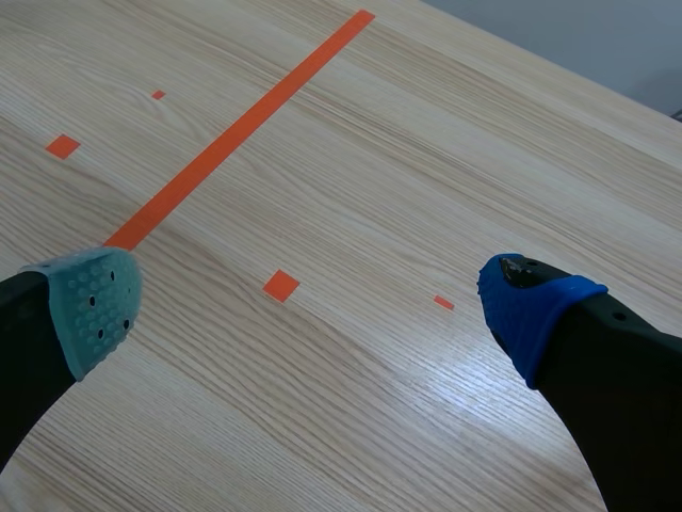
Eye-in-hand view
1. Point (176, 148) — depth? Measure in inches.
13.6 in
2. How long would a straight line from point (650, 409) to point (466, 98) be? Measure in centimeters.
40.0 cm
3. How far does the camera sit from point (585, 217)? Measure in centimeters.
36.4 cm
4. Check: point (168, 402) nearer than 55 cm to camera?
yes
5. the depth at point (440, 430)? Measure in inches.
10.6 in
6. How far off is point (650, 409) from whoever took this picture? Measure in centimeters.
6.5 cm
